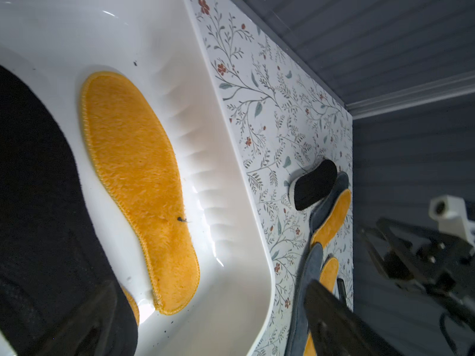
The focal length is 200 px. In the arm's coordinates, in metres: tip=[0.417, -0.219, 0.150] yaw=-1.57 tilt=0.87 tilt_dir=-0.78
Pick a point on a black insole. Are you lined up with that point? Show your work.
Black insole: pixel (10, 230)
Going straight down, the gripper lands at: (125, 246)
Offset right in the image ≈ -0.077 m
Offset up in the image ≈ 0.023 m
Image right, in the arm's axes = (cos(yaw), sin(yaw)) = (cos(-1.57), sin(-1.57)) = (0.001, -1.000)
Image up, in the arm's axes = (-sin(yaw), cos(yaw)) = (1.000, 0.001)
Move = offset right × image right + offset up × image up = -0.077 × (0.001, -1.000) + 0.023 × (1.000, 0.001) = (0.023, 0.077) m
Goal = tip + move = (0.417, -0.219) + (0.023, 0.077) = (0.440, -0.142) m
Length of the move = √(0.023² + 0.077²) = 0.080 m
Lined up (within 0.02 m)? 0.080 ≥ 0.02, so no
